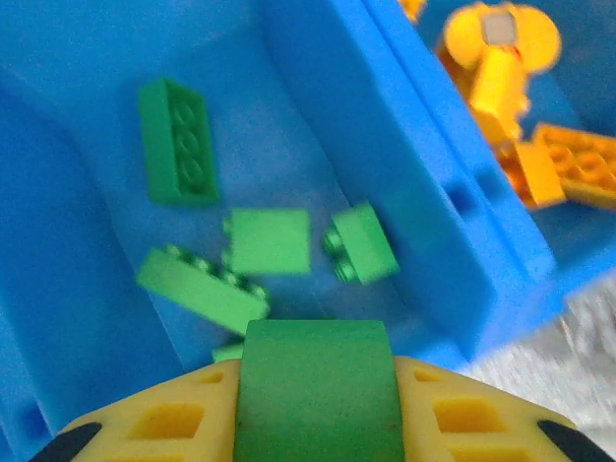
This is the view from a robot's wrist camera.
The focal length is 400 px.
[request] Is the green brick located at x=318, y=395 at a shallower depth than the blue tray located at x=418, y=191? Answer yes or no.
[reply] yes
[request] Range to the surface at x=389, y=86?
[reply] The surface at x=389, y=86 lies at roughly 12.7 cm from the camera.
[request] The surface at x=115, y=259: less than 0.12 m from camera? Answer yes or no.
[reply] no
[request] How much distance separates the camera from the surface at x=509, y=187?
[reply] The camera sees the surface at x=509, y=187 at a depth of 12.5 cm.
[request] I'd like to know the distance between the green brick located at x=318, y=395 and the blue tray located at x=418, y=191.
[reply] The blue tray located at x=418, y=191 lies at a distance from the green brick located at x=318, y=395 of about 8.6 cm.
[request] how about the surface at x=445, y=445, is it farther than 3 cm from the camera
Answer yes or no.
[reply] yes
